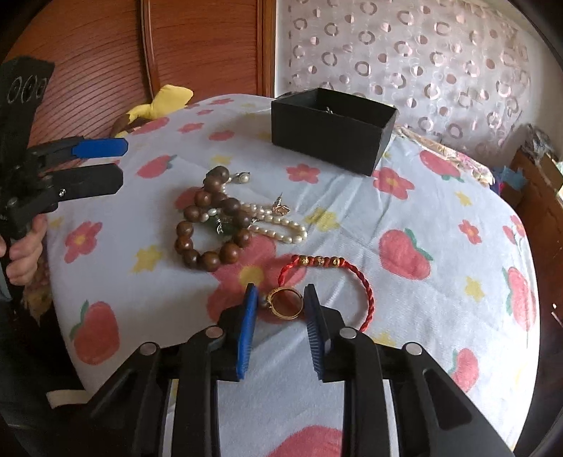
[request] Tell me the distance from the viewpoint to the spot at (367, 395). Measure in meters. Answer in JSON.
[reply] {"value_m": 0.046}
[request] What depth would a depth sensor at the camera report for the spot at (269, 194), in meters? Answer in JSON.
[reply] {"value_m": 0.192}
[request] What depth does the camera see the spot at (91, 235) at, in meters? Answer in JSON.
[reply] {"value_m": 0.155}
[request] Give me the depth of the spot at (136, 210). Measure in meters. Answer in JSON.
[reply] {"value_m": 0.178}
[request] The spot at (364, 67) closer than the spot at (438, 358)? Answer in JSON.
[reply] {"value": false}
